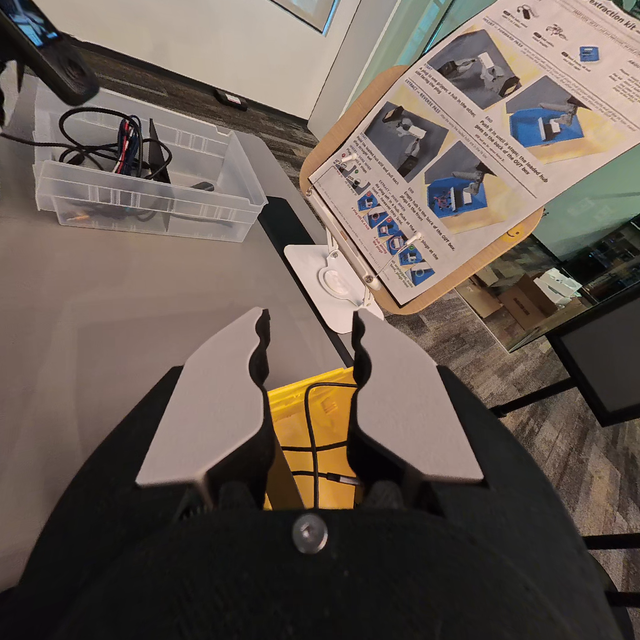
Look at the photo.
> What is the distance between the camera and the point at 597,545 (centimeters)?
63.6 centimeters
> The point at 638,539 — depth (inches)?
23.2 inches
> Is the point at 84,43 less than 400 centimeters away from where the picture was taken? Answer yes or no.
yes
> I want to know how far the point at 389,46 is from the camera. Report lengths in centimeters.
292.0 centimeters
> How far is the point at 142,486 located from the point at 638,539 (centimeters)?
94.5 centimeters
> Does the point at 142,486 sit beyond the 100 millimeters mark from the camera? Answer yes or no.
no
